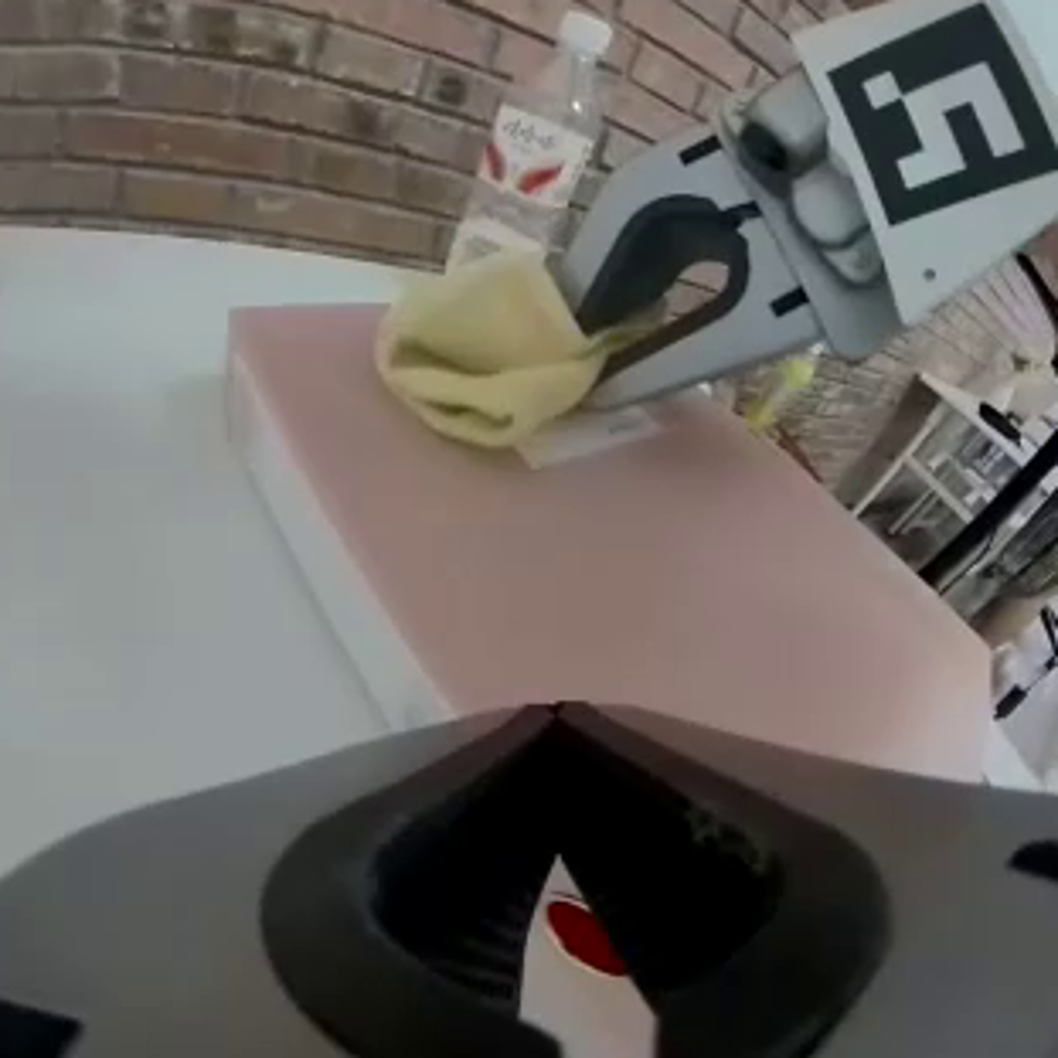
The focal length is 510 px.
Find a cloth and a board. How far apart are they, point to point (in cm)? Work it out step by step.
Cloth: pixel (484, 355), depth ≈ 18.3 cm
Board: pixel (661, 556), depth ≈ 17.1 cm
Difference in the image plane ≈ 9.4 cm
Depth difference = 18.3 - 17.1 = 1.2 cm
Distance = √(difference in the image plane² + depth difference²) = √(9.4² + 1.2²) = 9.5 cm
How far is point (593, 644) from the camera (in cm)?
13.4
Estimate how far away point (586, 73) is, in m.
0.285
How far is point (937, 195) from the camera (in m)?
0.112
